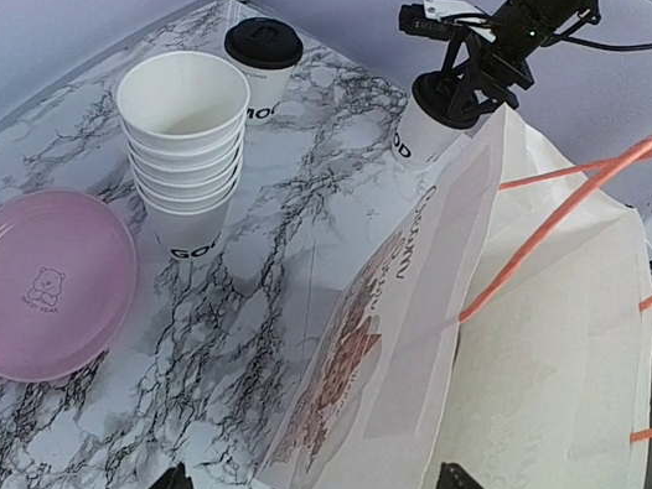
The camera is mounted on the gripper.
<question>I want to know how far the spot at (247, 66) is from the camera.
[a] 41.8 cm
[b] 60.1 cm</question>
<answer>a</answer>
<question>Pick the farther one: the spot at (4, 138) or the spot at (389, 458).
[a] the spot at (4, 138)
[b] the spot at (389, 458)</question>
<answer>a</answer>
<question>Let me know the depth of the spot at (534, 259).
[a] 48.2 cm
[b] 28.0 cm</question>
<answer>b</answer>
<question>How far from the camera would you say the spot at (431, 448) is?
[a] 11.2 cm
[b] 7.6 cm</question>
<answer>a</answer>
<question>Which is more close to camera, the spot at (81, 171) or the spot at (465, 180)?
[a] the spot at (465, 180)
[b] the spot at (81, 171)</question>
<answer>a</answer>
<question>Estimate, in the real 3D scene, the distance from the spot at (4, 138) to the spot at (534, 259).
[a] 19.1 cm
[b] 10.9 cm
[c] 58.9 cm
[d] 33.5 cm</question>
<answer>c</answer>
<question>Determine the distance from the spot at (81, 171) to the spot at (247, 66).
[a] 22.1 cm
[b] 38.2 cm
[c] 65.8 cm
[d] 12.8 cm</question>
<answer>a</answer>
